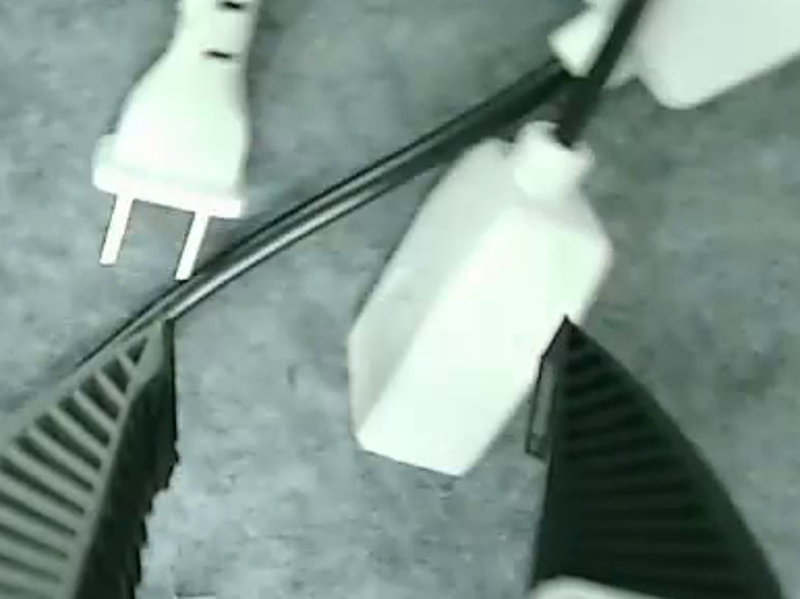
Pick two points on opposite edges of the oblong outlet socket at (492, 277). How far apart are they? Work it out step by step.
Real size ≈ 5.8 cm
Edges: (382, 454), (572, 150)
Apparent size = √((572 - 382)² + (454 - 150)²) = 358 px
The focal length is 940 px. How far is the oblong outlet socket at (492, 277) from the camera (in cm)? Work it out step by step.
Distance = focal length × real size / apparent size = 940 × 5.8 / 358 = 15.2 cm
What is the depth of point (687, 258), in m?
0.17
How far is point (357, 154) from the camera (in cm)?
15.8
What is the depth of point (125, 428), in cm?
10.2
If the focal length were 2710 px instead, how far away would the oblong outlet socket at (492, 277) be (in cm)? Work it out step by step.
Distance = focal length × real size / apparent size = 2710 × 5.8 / 358 = 43.9 cm
